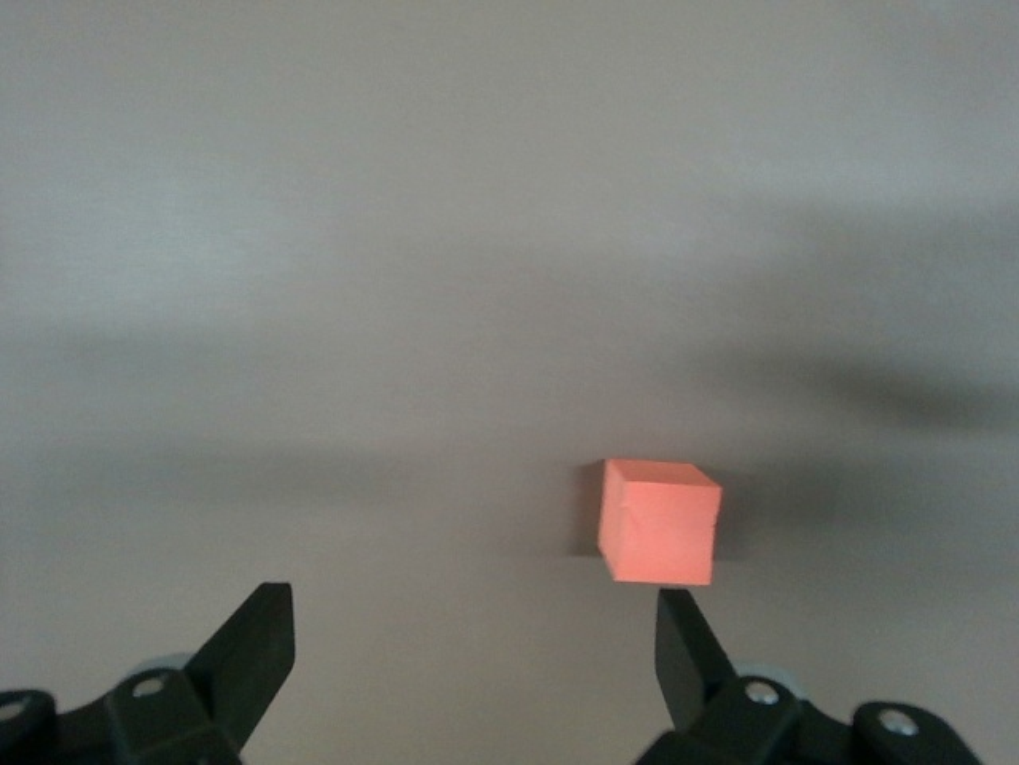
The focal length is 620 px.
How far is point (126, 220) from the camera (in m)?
0.392
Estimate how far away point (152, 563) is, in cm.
42.5
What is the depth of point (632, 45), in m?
0.384
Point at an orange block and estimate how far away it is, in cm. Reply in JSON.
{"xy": [656, 520], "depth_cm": 37.0}
